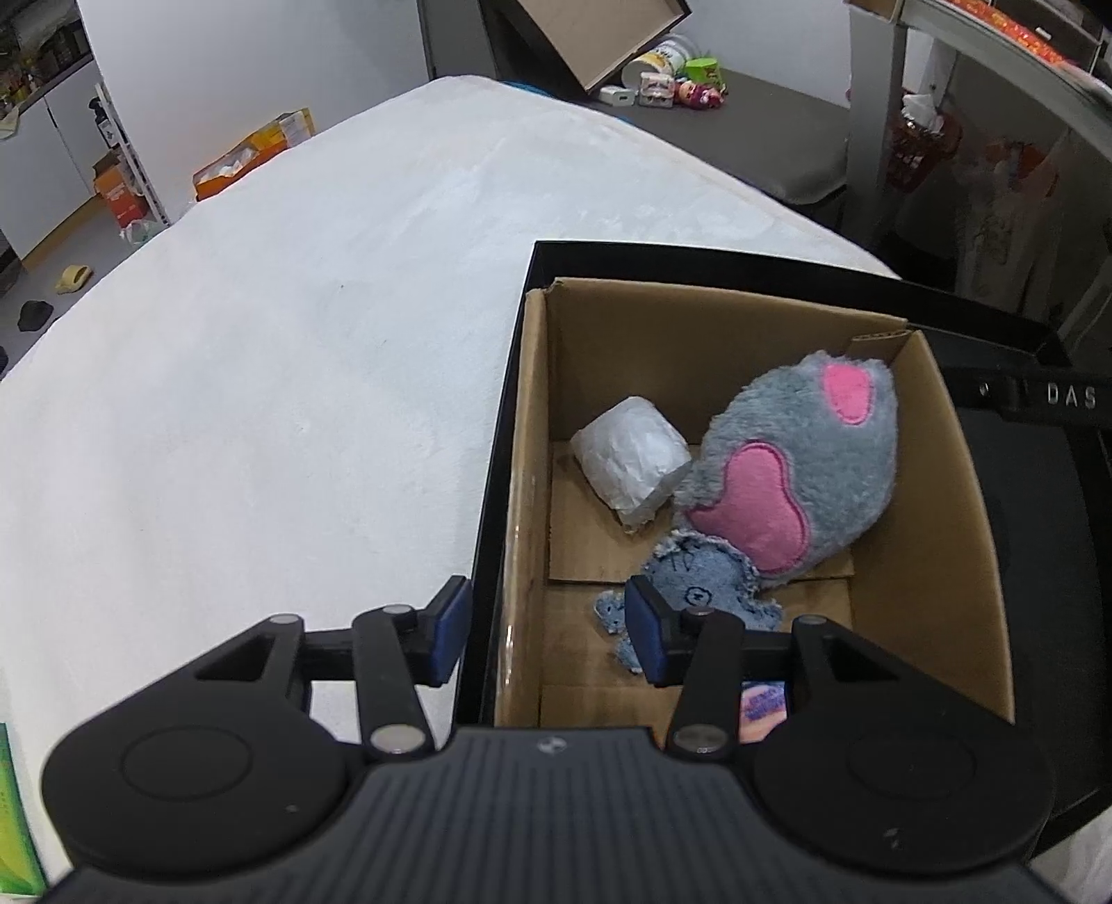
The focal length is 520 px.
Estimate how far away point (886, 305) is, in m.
0.28
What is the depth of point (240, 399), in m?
0.28
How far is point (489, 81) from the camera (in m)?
0.50
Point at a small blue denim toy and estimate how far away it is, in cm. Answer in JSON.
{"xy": [702, 581], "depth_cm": 17.8}
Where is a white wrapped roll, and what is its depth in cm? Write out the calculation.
Location: (633, 459)
Edges: (596, 418), (668, 497)
Size in pixels = √((668 − 596)² + (497 − 418)²) = 107 px
Real size ≈ 4.3 cm
Depth = focal length × real size / size in pixels = 520 × 4.3 / 107 = 20.9 cm
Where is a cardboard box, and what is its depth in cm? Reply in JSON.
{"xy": [932, 543], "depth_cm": 14.9}
